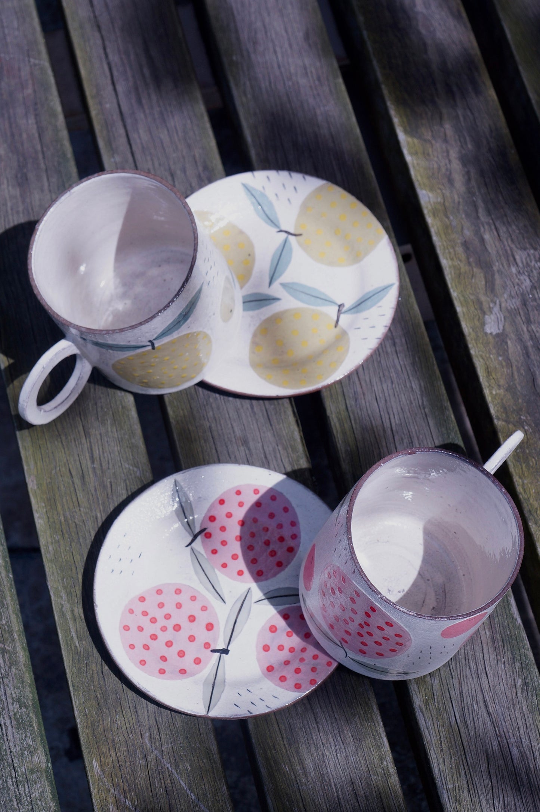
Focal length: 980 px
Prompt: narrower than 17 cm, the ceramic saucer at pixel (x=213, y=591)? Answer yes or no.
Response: Yes

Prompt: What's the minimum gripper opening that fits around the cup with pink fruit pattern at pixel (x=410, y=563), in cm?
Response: 8.8 cm

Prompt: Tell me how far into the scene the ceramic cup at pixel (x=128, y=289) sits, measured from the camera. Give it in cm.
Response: 55.5 cm

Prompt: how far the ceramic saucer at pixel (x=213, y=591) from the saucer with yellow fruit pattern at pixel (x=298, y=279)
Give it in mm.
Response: 180 mm

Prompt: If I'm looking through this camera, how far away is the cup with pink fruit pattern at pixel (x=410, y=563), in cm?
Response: 51.0 cm

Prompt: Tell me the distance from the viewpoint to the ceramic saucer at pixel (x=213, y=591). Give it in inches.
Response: 20.4 in

